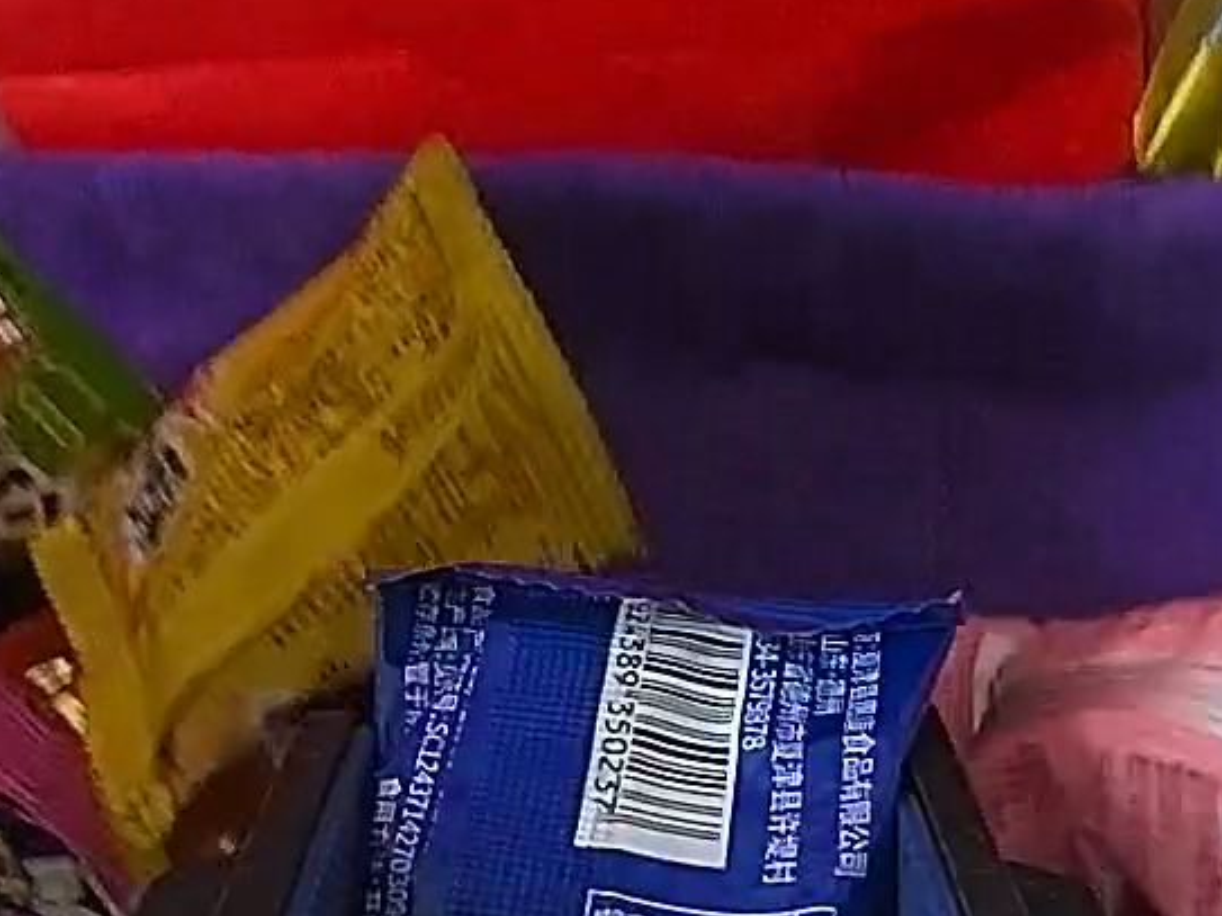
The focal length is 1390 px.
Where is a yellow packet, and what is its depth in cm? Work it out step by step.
Pixel: (401, 417)
Edges: (75, 650), (548, 336)
Apparent size = sqrt((548 - 75)**2 + (650 - 336)**2) = 568 px
Physical size ~ 7.7 cm
Depth = focal length * physical size / apparent size = 1390 * 7.7 / 568 = 18.8 cm
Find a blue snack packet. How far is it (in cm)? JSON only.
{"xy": [626, 914], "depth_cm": 10.1}
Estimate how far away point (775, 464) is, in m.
0.219
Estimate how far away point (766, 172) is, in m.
0.217
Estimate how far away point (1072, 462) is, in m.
0.205
